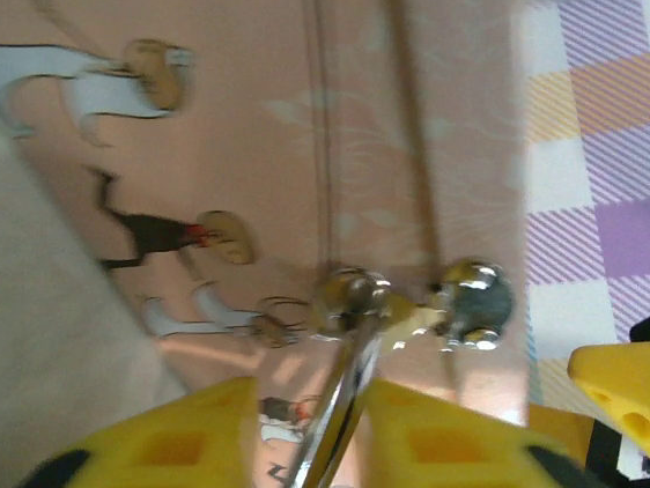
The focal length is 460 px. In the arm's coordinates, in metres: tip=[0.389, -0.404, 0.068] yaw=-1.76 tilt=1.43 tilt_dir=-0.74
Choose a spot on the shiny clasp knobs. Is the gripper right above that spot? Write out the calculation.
Shiny clasp knobs: at (470, 300)
Spot straight below the gripper: (132, 412)
Gap right in the image: about -0.014 m (as if seen from straight overhead; perspective puts the point's pixel right of the landing spot)
Gap up in the image: about 0.013 m
Image right, in the arm's axes = (cos(yaw), sin(yaw)) = (cos(-1.76), sin(-1.76)) = (-0.188, -0.982)
Image up, in the arm's axes = (-sin(yaw), cos(yaw)) = (0.982, -0.188)
Move = gap right * image right + gap up * image up = -0.014 * (-0.188, -0.982) + 0.013 * (0.982, -0.188) = (0.015, 0.011) m
Target = tip + move = (0.389, -0.404) + (0.015, 0.011) = (0.404, -0.393) m
Length of the move = sqrt(0.015^2 + 0.011^2) = 0.019 m
Lined up (within 0.02 m)? 0.019 < 0.02, so yes
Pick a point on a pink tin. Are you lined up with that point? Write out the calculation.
Pink tin: at (283, 89)
Spot straight below the gripper: (132, 412)
Gap right in the image: about -0.050 m (as if seen from straight overhead; perspective puts the point's pixel right of the landing spot)
Gap up in the image: about 0.034 m
Image right, in the arm's axes = (cos(yaw), sin(yaw)) = (cos(-1.76), sin(-1.76)) = (-0.188, -0.982)
Image up, in the arm's axes = (-sin(yaw), cos(yaw)) = (0.982, -0.188)
Move = gap right * image right + gap up * image up = -0.050 * (-0.188, -0.982) + 0.034 * (0.982, -0.188) = (0.043, 0.043) m
Target = tip + move = (0.389, -0.404) + (0.043, 0.043) = (0.432, -0.361) m
Length of the move = sqrt(0.043^2 + 0.043^2) = 0.061 m
Lined up (within 0.02 m)? 0.061 >= 0.02, so no
